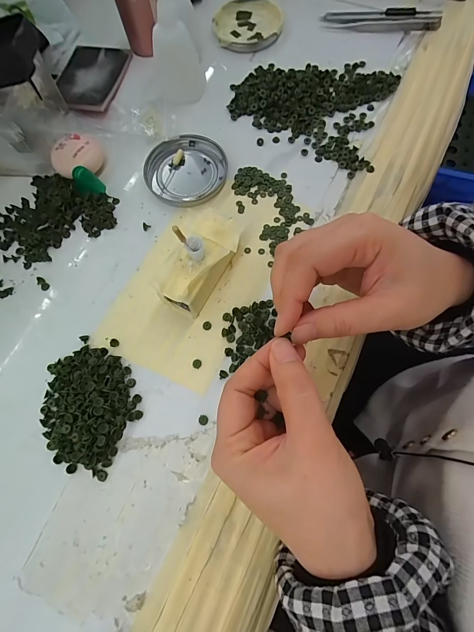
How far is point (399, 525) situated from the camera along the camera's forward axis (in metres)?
0.176

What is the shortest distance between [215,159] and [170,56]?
4.23 inches

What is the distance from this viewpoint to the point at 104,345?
26.6 centimetres

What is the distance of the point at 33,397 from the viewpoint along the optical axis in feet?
0.842

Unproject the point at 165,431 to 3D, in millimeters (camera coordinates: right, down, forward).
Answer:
(-54, 87, 245)

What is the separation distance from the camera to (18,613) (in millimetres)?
213

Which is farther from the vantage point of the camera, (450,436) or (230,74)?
(230,74)

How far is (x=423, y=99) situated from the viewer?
0.331m

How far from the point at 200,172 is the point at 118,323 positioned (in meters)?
0.167

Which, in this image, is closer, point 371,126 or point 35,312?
point 35,312

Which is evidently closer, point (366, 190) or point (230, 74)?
point (366, 190)

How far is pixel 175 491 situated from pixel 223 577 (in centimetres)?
6.0

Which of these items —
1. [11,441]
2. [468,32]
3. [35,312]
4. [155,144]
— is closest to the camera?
[11,441]

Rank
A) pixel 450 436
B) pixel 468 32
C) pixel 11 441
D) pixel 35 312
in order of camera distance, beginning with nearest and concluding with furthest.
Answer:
1. pixel 450 436
2. pixel 11 441
3. pixel 35 312
4. pixel 468 32

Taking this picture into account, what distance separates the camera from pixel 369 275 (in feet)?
0.612

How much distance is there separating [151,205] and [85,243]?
71 mm

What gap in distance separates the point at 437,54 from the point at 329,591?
484 millimetres

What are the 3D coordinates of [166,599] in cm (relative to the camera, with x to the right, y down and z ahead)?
(-4.6, 18.3, 20.9)

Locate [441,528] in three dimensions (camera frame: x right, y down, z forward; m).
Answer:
(0.119, 0.124, 0.189)

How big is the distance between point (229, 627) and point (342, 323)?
0.200 m

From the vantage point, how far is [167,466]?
0.237 meters

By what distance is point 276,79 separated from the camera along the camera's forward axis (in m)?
0.335

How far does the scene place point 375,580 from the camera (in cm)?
14.2
